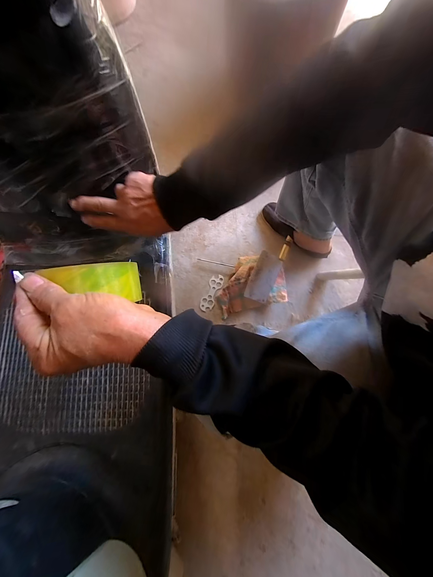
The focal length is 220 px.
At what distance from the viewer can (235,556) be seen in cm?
54.8

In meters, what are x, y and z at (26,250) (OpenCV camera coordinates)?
(-0.349, -0.070, 0.400)

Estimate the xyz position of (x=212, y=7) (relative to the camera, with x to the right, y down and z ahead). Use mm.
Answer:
(-15, -1140, 882)

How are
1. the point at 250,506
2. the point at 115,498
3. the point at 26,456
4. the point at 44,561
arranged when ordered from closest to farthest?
the point at 44,561
the point at 115,498
the point at 26,456
the point at 250,506

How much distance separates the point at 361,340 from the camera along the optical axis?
0.33m

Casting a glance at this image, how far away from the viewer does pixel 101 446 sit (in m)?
0.34

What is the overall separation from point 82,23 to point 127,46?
103.0 cm

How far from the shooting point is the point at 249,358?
0.612ft

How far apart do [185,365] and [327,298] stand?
0.66 metres

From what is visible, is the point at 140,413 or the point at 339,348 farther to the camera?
the point at 140,413

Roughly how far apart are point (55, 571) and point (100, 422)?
15.1cm

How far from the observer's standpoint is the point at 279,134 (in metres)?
0.26

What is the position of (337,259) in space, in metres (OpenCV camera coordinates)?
(0.408, -0.099, 0.733)

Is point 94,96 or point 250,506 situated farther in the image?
point 250,506

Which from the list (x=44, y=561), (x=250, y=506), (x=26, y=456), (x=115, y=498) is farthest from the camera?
(x=250, y=506)

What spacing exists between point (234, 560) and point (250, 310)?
63.6cm

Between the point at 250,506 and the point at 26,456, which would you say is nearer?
the point at 26,456

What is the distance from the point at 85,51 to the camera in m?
0.21

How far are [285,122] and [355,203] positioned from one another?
0.20 m

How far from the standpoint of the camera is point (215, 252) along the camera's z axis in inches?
28.61

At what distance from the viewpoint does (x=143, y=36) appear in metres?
0.89

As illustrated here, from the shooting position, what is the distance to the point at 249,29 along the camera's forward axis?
2.110 ft

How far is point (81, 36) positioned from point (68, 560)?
51.3cm
